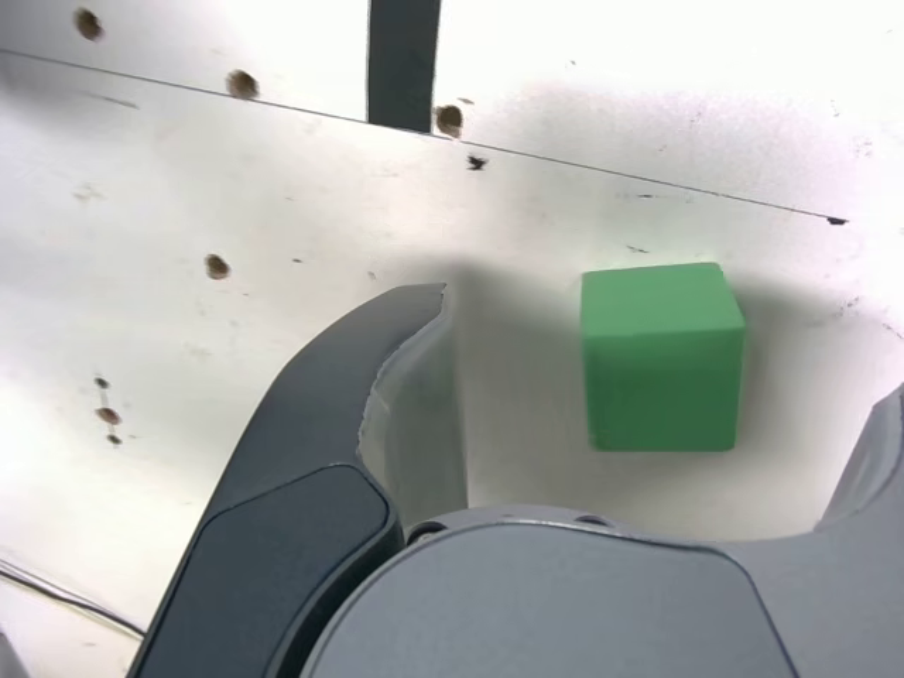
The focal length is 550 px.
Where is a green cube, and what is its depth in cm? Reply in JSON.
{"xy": [660, 325], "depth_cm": 14.0}
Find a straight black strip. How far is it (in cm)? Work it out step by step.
Pixel: (403, 24)
Edges: (368, 61), (434, 66)
Size in the image = sqrt((434 - 368)**2 + (66 - 61)**2) = 66 px
Physical size ~ 1.9 cm
Depth = focal length * physical size / size in the image = 550 * 1.9 / 66 = 15.8 cm
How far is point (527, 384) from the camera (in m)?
0.202
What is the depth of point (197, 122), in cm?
17.6
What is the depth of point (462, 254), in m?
0.180
